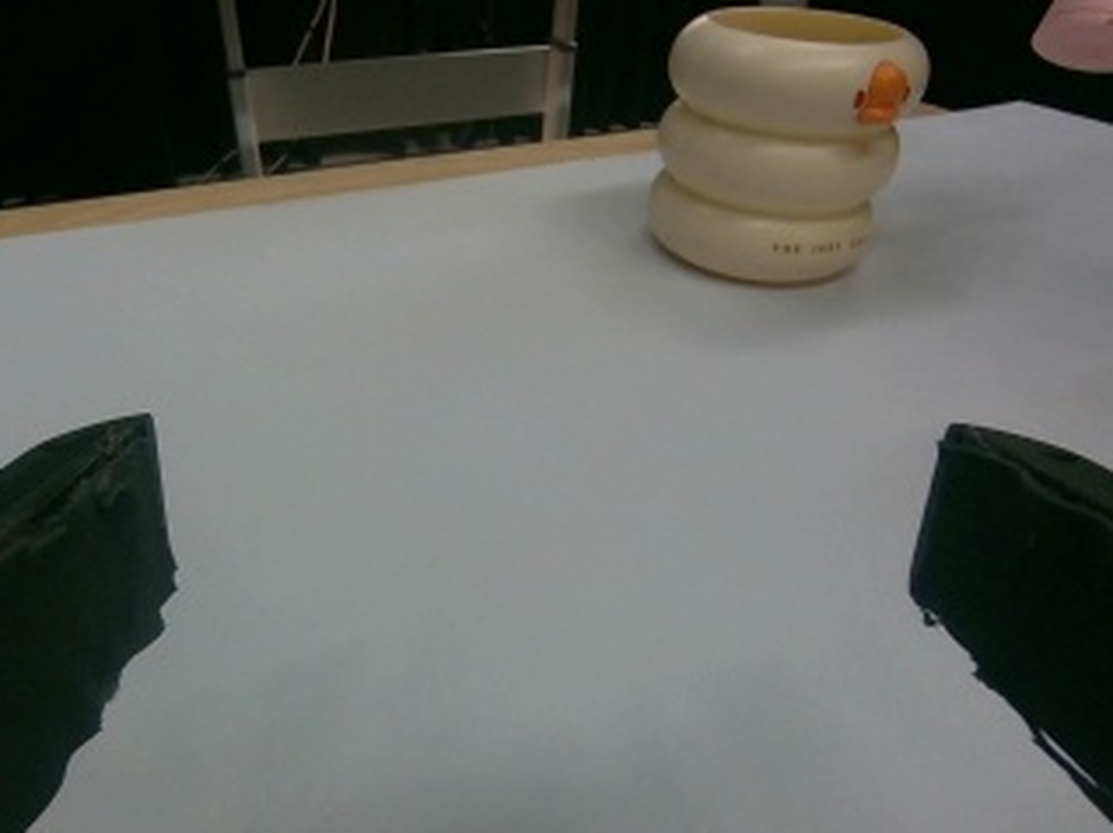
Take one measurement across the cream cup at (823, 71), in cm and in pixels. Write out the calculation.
Physical span ~ 9.8 cm
Edge pixels: (670, 71), (929, 71)
Span in the image = 929 - 670 = 259 px
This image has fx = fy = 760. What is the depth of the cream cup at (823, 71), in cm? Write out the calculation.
Distance from the camera = focal length * physical span / span in the image = 760 * 9.8 / 259 = 28.8 cm
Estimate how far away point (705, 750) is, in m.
0.17
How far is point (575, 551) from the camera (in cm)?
21.1
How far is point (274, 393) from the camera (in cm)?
26.8
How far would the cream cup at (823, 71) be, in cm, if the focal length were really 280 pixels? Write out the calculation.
Distance from the camera = focal length * physical span / span in the image = 280 * 9.8 / 259 = 10.6 cm
